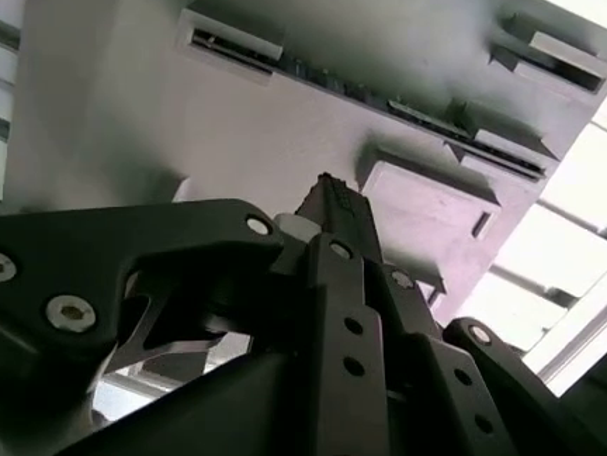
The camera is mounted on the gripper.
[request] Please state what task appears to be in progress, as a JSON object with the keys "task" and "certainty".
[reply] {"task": "positioning a black gripper near a pale panel with slots and raised parts", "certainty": "low"}
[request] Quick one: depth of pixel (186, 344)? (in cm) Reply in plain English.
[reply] That's 11.2 cm.
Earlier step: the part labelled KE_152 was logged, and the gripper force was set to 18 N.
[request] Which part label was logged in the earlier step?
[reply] KE_152
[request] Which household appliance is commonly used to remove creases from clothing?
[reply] An iron.
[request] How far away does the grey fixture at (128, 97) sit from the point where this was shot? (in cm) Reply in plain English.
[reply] I'd estimate 21.9 cm.
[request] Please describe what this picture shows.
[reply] A black mechanical gripper with metal screws is seen in front of a pale grey panel that has slots and raised rectangular parts, with bright areas at the right.
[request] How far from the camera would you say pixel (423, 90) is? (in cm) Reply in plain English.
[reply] Close to 21.6 cm.
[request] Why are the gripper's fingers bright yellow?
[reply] They are black, not yellow.
